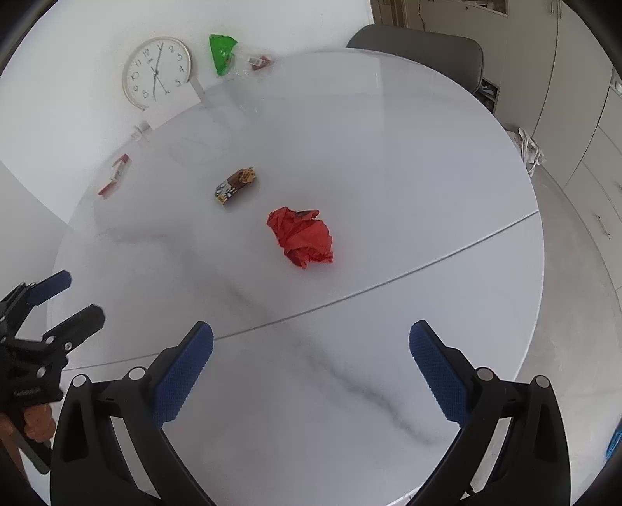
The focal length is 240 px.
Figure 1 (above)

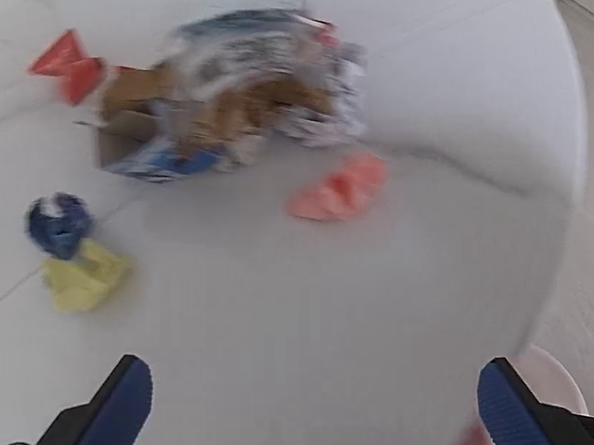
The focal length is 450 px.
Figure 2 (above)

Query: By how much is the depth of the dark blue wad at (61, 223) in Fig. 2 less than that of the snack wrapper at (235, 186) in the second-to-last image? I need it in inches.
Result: 2.3 inches.
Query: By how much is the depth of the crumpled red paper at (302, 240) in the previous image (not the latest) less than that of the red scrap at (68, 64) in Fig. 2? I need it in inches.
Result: 4.4 inches.
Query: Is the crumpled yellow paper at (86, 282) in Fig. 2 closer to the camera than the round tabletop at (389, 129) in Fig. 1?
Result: Yes.
